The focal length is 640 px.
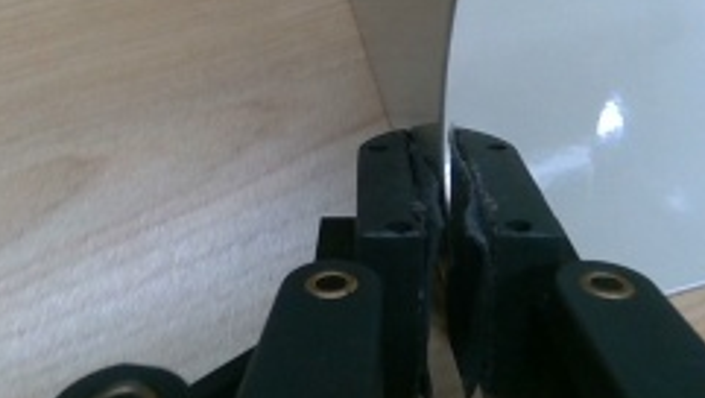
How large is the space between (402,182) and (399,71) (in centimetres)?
2.0

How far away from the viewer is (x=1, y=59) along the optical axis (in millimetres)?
123

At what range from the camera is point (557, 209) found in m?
0.116

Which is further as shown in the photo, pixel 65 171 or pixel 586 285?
pixel 65 171

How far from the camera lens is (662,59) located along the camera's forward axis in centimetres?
13.1

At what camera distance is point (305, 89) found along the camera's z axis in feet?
0.409

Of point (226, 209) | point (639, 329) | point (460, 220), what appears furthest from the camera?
point (226, 209)

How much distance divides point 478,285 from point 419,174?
20 mm

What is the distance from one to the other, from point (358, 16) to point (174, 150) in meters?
0.046

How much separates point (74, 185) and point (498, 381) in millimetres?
80

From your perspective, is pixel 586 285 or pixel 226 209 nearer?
pixel 586 285

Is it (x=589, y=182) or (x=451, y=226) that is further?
(x=589, y=182)

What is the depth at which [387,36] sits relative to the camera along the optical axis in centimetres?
9.7

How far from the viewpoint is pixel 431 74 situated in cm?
8.4

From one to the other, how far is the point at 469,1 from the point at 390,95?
4.1cm

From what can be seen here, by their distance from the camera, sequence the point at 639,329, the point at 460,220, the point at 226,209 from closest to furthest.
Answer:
1. the point at 639,329
2. the point at 460,220
3. the point at 226,209

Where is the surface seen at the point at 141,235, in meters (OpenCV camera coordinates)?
(-0.036, 0.006, 0.111)

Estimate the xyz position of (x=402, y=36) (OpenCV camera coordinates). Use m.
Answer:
(0.007, -0.024, 0.092)

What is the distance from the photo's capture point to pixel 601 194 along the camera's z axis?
11.8cm

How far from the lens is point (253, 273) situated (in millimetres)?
109

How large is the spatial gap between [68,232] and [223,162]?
2.9cm

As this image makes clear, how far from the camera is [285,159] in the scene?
118 mm

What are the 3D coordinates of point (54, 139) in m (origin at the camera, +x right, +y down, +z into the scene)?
(-0.055, -0.011, 0.117)
